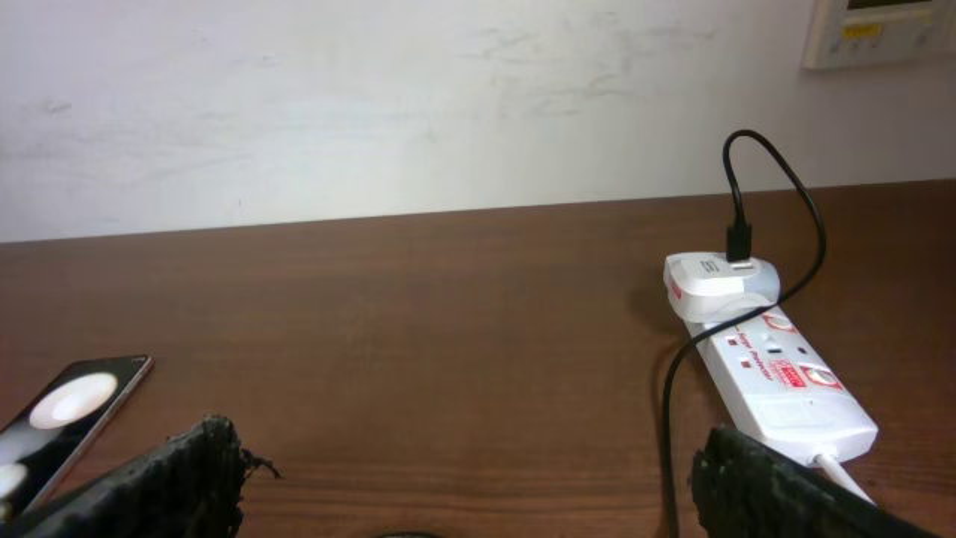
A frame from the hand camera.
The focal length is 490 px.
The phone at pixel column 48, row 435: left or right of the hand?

left

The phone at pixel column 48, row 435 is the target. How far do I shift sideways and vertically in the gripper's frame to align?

left by 299 millimeters; down by 175 millimeters

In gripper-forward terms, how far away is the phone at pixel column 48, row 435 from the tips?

about 183 millimeters

